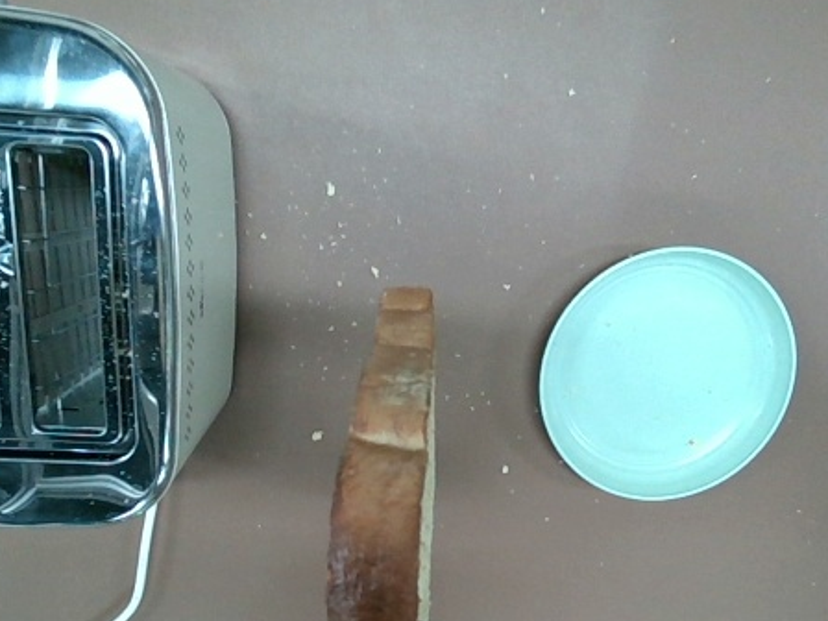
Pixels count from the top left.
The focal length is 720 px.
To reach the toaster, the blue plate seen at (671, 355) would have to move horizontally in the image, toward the left.
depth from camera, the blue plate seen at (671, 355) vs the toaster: farther
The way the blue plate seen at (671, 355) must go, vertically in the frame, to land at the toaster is up.
